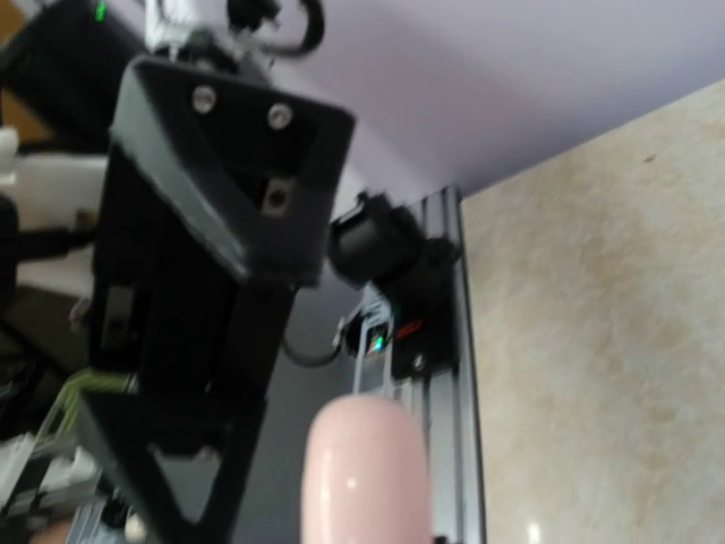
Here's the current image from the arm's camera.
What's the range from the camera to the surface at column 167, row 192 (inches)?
4.8
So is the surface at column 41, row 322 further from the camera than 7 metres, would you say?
Nope.
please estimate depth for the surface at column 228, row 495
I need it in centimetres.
16.1
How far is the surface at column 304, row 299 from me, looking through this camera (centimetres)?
78.0
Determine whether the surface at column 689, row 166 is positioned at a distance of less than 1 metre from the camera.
Yep.
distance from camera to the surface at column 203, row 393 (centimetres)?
20.1
